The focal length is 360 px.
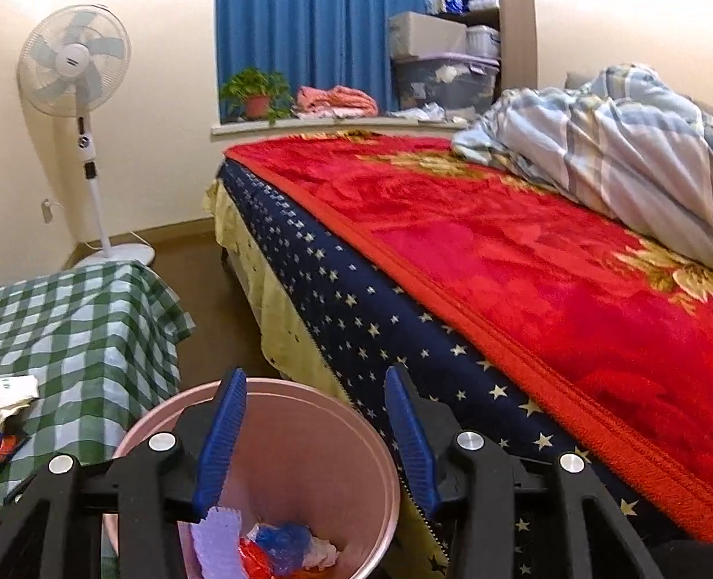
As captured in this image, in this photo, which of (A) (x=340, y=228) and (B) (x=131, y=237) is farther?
(B) (x=131, y=237)

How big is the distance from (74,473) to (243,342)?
2.996 ft

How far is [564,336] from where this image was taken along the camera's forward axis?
0.196m

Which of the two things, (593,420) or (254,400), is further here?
(254,400)

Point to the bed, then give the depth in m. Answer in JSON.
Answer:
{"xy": [547, 284], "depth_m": 0.247}

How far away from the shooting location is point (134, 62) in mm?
1071

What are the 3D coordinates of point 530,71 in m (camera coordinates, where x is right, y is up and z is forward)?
(1.308, 1.542, 2.008)

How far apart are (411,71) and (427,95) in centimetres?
22.8

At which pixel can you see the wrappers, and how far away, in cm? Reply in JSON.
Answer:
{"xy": [279, 552], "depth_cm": 36.6}

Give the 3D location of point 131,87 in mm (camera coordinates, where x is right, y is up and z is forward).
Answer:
(-921, 869, 1115)

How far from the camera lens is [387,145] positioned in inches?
37.91

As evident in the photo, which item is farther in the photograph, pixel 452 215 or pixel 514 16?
pixel 514 16

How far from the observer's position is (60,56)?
0.676 metres

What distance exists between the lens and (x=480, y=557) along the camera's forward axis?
47mm

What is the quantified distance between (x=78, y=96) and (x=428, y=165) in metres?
1.234

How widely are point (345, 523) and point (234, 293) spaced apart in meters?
0.928

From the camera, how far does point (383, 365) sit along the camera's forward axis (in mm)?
271

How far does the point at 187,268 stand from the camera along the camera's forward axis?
129.4 centimetres

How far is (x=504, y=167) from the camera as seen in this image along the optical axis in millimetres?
720
